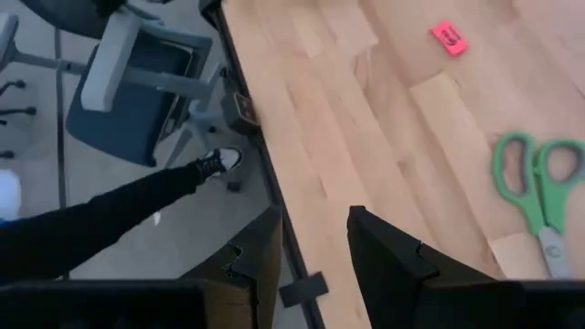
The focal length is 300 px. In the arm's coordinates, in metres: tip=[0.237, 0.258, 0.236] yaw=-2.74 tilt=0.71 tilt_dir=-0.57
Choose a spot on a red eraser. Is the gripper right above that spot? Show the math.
Red eraser: at (443, 31)
Spot straight below the gripper: (396, 226)
Offset right in the picture ~ 0.069 m
Offset up in the picture ~ 0.226 m
Picture right, in the arm's axes = (cos(yaw), sin(yaw)) = (cos(-2.74), sin(-2.74)) = (-0.920, -0.391)
Picture up, in the arm's axes = (-sin(yaw), cos(yaw)) = (0.391, -0.920)
Move = offset right * picture right + offset up * picture up = 0.069 * (-0.920, -0.391) + 0.226 * (0.391, -0.920) = (0.025, -0.235) m
New position = tip + move = (0.237, 0.258) + (0.025, -0.235) = (0.262, 0.023) m
Distance to move = sqrt(0.025**2 + (-0.235)**2) = 0.236 m
Lined up (within 0.02 m)? 0.236 >= 0.02, so no
